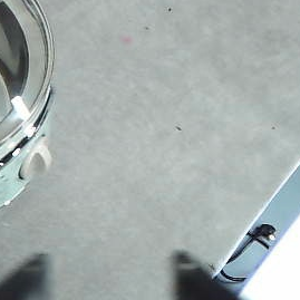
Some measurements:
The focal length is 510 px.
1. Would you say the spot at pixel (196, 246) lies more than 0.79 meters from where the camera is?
no
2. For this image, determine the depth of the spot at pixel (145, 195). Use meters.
0.517
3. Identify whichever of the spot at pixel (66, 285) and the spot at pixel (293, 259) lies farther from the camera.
spot at pixel (293, 259)
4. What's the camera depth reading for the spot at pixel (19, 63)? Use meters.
0.436
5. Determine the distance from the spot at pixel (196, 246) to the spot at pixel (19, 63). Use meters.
0.246
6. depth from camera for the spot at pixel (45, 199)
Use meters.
0.480
